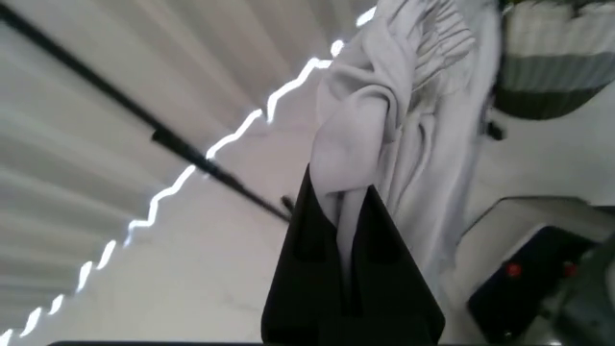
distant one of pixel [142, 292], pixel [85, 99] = pixel [142, 292]
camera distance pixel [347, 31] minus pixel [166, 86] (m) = 0.24
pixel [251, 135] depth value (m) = 1.52
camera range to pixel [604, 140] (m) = 0.95
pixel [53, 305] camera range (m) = 1.54
